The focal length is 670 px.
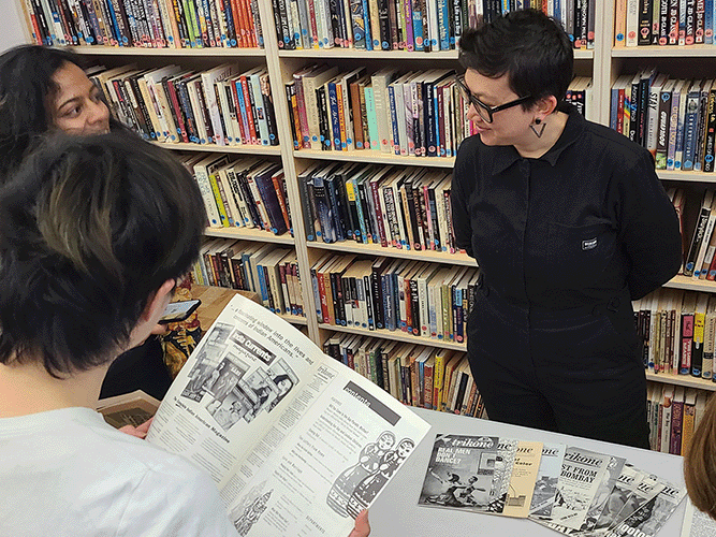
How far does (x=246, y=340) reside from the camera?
3.56ft

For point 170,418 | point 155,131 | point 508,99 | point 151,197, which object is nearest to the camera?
point 151,197

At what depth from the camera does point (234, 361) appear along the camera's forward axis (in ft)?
3.56

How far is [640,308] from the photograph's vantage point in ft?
6.78

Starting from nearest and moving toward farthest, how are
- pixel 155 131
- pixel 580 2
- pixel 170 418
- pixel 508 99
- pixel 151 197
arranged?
1. pixel 151 197
2. pixel 170 418
3. pixel 508 99
4. pixel 580 2
5. pixel 155 131

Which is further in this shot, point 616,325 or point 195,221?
point 616,325

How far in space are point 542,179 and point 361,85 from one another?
905mm

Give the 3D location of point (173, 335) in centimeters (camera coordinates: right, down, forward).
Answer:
(-58, 21, 215)

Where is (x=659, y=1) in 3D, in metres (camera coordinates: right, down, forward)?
(0.77, -0.68, 1.68)

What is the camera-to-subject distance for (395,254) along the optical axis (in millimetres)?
2329

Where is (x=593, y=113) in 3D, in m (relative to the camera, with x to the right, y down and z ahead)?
(0.66, -0.44, 1.87)

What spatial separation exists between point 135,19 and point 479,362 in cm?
168

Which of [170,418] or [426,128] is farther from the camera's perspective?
[426,128]

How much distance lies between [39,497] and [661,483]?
1.06 m

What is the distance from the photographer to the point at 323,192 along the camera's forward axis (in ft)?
7.64

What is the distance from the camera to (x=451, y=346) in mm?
2414

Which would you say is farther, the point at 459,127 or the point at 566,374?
the point at 459,127

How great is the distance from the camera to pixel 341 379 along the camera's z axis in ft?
3.48

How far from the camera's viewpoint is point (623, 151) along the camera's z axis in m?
1.38

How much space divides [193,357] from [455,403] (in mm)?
1580

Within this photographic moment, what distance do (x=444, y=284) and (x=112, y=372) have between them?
110cm

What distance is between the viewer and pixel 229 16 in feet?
7.24

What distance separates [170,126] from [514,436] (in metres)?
1.72
